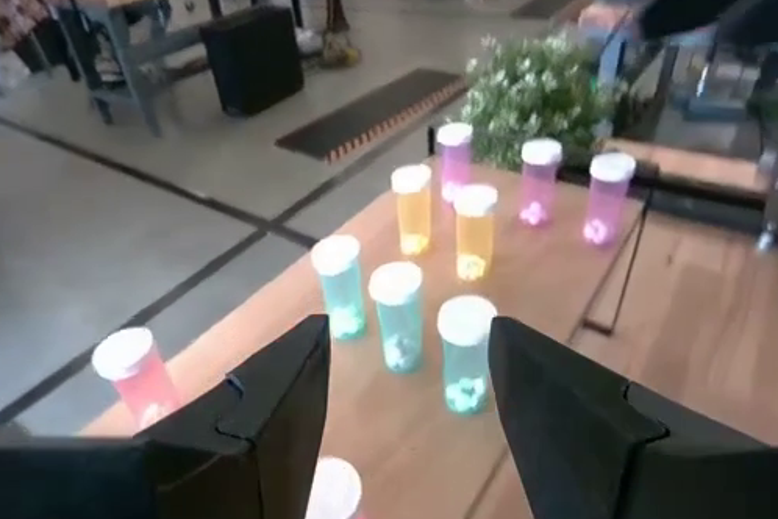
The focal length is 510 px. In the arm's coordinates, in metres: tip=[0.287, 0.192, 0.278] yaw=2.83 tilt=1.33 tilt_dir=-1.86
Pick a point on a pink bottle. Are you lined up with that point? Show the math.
Pink bottle: pixel (542, 149)
Going straight down, the gripper lands: below the image
Offset right in the image ~ 0.103 m
Offset up in the image ~ 0.260 m
Image right, in the arm's axes = (cos(yaw), sin(yaw)) = (cos(2.83), sin(2.83)) = (-0.952, 0.307)
Image up, in the arm's axes = (-sin(yaw), cos(yaw)) = (-0.307, -0.952)
Move = offset right * image right + offset up * image up = 0.103 * (-0.952, 0.307) + 0.260 * (-0.307, -0.952) = (-0.178, -0.216) m
Goal = tip + move = (0.287, 0.192) + (-0.178, -0.216) = (0.109, -0.024) m
Distance to move = sqrt((-0.178)**2 + (-0.216)**2) = 0.280 m
Lined up (within 0.02 m)? 0.280 >= 0.02, so no
